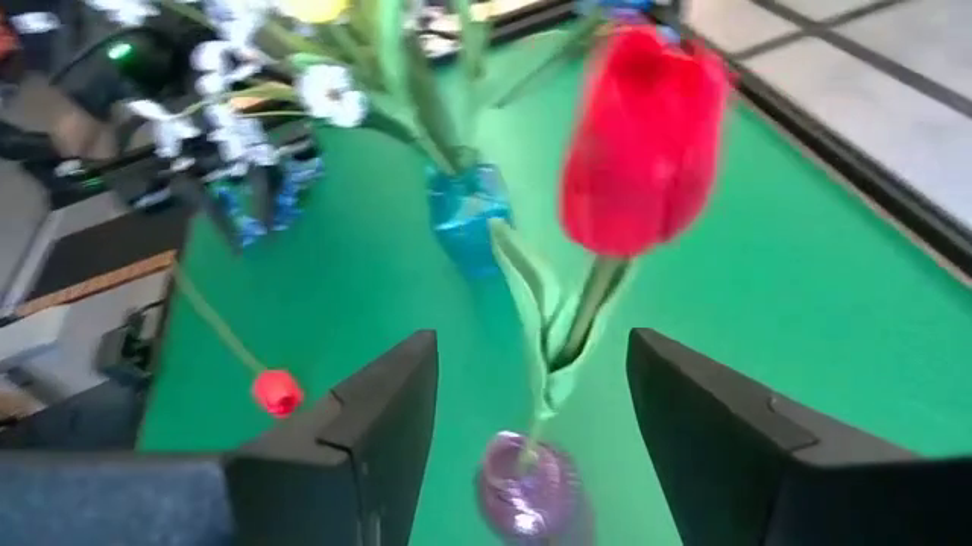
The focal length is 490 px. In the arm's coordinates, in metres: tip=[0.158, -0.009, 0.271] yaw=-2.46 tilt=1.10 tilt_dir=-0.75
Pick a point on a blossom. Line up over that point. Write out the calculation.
Blossom: at (336, 103)
Going straight down, the gripper lands: below the picture
Offset right in the picture ≈ -0.104 m
Offset up in the picture ≈ 0.195 m
Picture right, in the arm's axes = (cos(yaw), sin(yaw)) = (cos(-2.46), sin(-2.46)) = (-0.777, -0.630)
Picture up, in the arm's axes = (-sin(yaw), cos(yaw)) = (0.630, -0.777)
Move = offset right · picture right + offset up · picture up = -0.104 · (-0.777, -0.630) + 0.195 · (0.630, -0.777) = (0.204, -0.086) m
Goal = tip + move = (0.158, -0.009) + (0.204, -0.086) = (0.362, -0.095) m
Distance to move = √(0.204² + (-0.086)²) = 0.221 m
Lined up to begin with (within 0.02 m)? 0.221 ≥ 0.02, so no
